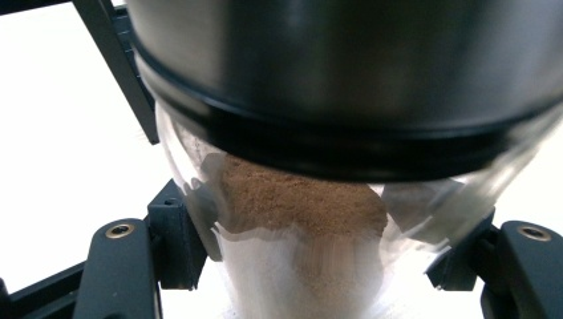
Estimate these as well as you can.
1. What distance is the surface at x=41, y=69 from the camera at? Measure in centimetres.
Roughly 33.6 centimeters from the viewpoint.
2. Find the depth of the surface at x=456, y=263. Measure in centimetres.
I'd say 7.8 centimeters.
